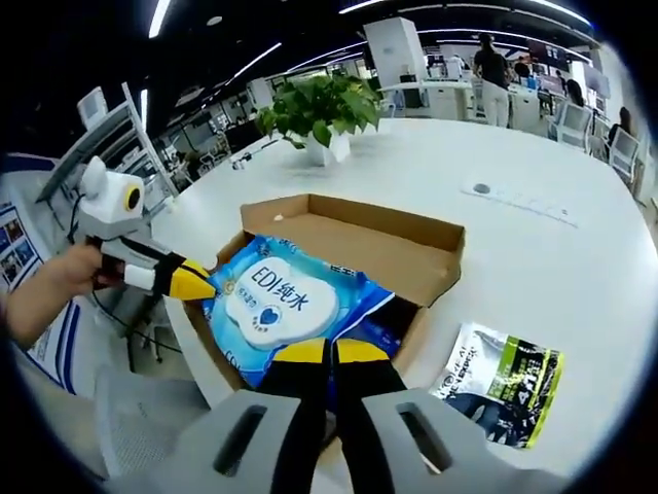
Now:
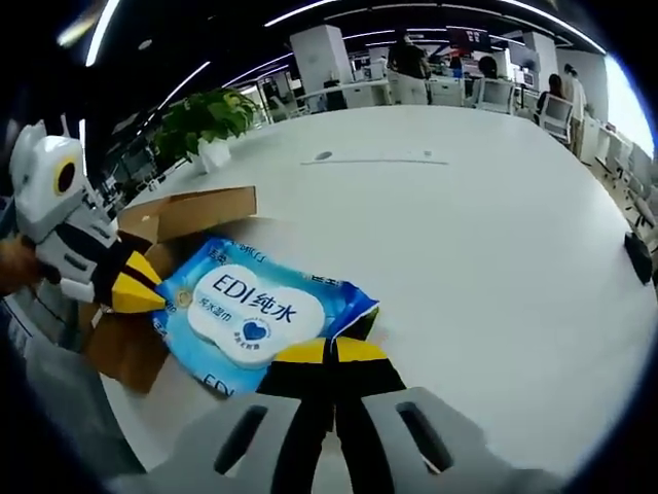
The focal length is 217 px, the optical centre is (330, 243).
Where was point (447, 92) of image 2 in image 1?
[528, 106]
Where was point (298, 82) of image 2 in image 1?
[373, 73]
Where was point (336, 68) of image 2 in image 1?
[412, 62]
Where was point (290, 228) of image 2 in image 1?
[493, 277]
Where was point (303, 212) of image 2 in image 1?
[497, 259]
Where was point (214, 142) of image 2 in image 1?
[343, 134]
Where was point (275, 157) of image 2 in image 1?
[421, 171]
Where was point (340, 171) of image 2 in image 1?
[509, 215]
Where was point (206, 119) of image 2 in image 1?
[336, 109]
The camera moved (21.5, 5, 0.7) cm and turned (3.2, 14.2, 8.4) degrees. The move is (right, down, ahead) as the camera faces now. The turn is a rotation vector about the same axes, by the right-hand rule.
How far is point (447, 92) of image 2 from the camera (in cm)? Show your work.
Match in image 1: (528, 106)
Lens distortion: too large to triangulate
Depth ≈ 185.1 cm
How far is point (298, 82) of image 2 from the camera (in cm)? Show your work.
Match in image 1: (373, 73)
Lens distortion: too large to triangulate
Depth ≈ 455.3 cm
